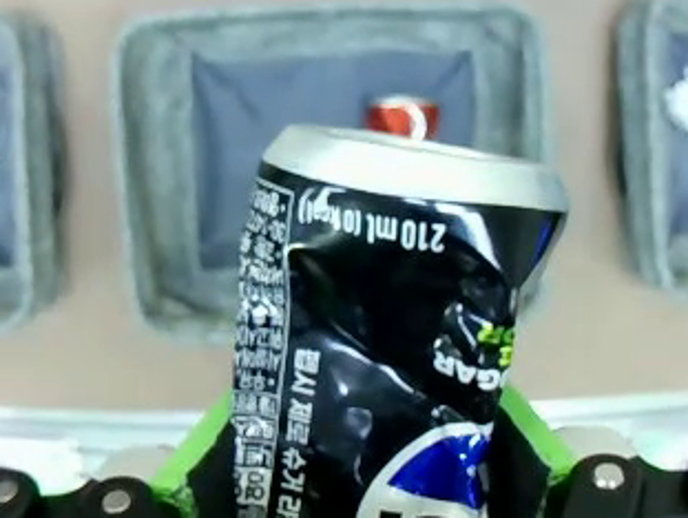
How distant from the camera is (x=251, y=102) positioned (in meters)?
0.58

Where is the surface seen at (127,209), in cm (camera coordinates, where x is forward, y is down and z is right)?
(52.9, -3.2, -14.5)

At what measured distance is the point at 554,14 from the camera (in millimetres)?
572

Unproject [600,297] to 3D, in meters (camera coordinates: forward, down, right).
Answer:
(0.622, 0.033, 0.203)

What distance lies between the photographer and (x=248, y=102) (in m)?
0.58

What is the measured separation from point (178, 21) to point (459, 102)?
213 millimetres

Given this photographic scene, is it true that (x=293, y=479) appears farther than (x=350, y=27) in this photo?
No

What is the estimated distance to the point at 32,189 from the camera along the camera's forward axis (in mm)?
530

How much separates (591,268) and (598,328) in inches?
1.99

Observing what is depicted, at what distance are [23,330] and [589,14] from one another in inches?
20.26

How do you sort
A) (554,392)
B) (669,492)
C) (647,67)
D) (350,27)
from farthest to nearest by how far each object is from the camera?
(554,392) > (350,27) > (647,67) > (669,492)

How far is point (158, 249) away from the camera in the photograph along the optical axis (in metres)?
0.59

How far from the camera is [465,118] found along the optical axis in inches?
22.96

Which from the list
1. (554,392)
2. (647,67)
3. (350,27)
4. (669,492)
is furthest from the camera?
(554,392)

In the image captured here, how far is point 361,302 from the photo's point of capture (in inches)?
4.27

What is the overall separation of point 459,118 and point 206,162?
0.19m

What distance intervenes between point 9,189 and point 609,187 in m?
0.47

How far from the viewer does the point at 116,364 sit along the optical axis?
63.5 cm

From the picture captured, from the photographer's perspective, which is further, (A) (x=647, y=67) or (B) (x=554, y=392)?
(B) (x=554, y=392)

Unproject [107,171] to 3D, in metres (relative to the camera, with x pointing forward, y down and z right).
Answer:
(0.598, -0.065, -0.181)

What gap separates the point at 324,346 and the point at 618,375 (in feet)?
1.90

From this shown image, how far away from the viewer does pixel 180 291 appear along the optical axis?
0.61 m

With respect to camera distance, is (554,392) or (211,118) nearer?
(211,118)
